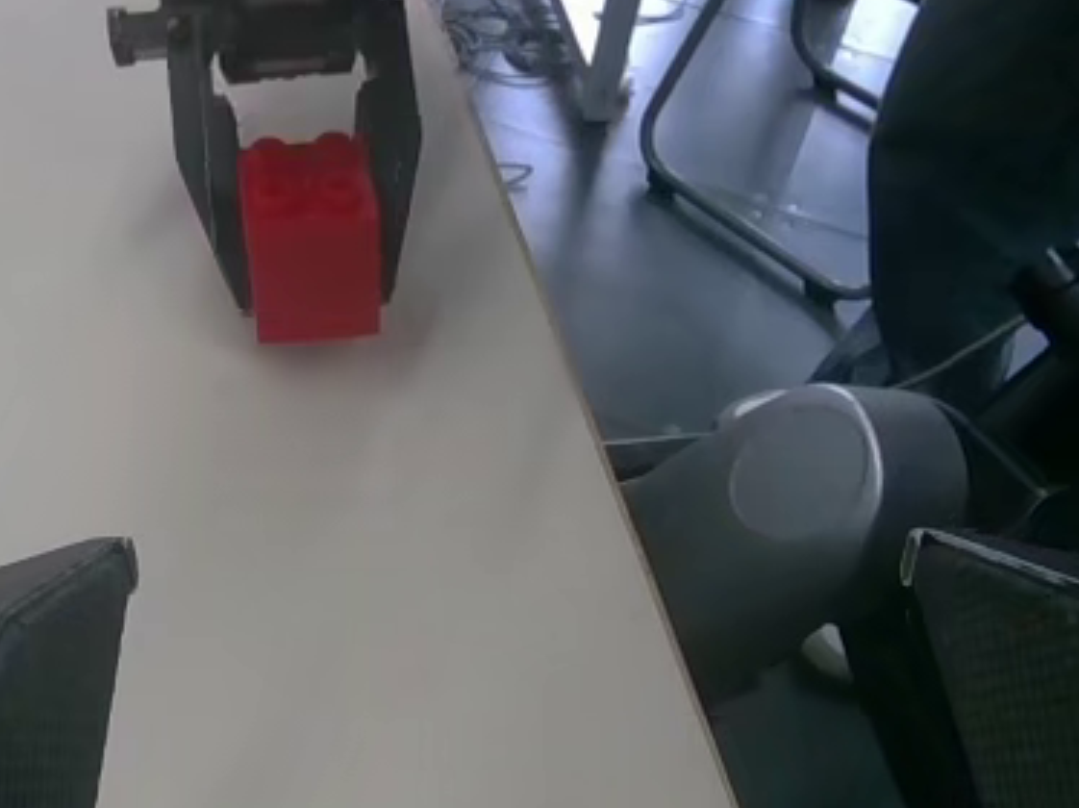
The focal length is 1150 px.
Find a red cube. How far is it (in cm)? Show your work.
Location: (304, 194)
Edge pixels: (304, 144), (321, 340)
Apparent span = √((321 - 304)² + (340 - 144)²) = 197 px
Physical span ≈ 4.5 cm
Distance from the camera = focal length · physical span / apparent span = 1150 · 4.5 / 197 = 26.3 cm
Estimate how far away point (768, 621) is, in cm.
46.8
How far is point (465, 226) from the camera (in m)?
0.299
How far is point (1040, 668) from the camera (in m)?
0.081
